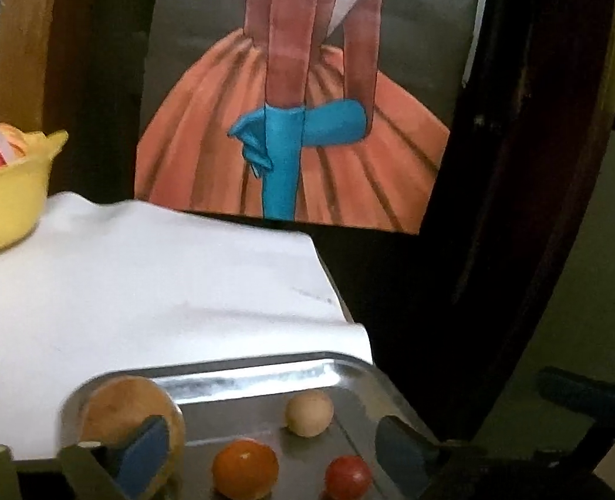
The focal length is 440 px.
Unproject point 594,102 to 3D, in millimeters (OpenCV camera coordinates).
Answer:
(504, -279, 615)

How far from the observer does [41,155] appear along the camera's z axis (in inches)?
13.39

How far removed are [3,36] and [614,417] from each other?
66.1cm

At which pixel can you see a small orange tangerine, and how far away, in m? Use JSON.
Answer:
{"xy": [244, 468], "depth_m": 0.184}

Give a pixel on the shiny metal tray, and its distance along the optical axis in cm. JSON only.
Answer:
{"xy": [327, 368], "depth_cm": 28.6}

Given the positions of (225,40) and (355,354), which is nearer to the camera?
(355,354)

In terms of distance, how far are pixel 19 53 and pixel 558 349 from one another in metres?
0.932

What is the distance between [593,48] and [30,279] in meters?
0.903

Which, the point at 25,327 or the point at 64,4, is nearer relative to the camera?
the point at 25,327

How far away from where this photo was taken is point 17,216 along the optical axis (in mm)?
351

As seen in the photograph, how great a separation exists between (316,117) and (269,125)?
8.7 cm

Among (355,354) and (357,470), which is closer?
(357,470)

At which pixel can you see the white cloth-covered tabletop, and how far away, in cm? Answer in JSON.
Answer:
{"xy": [150, 285], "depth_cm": 36.8}

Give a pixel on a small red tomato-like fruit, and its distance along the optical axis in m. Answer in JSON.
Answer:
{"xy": [348, 477], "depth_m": 0.191}

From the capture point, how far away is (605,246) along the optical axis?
0.590 meters

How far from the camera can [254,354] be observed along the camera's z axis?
0.993 ft

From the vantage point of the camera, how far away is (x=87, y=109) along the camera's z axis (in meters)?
0.652

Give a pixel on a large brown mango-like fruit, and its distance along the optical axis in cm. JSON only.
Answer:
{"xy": [127, 409], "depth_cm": 17.1}

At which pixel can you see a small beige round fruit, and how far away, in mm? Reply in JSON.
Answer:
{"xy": [308, 412], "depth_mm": 231}

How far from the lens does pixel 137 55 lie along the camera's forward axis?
64.3 centimetres

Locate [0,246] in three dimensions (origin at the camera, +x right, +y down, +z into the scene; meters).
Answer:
(-0.296, -0.014, 0.349)

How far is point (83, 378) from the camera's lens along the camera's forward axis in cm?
24.3

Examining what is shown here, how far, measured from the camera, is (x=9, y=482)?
0.218 ft
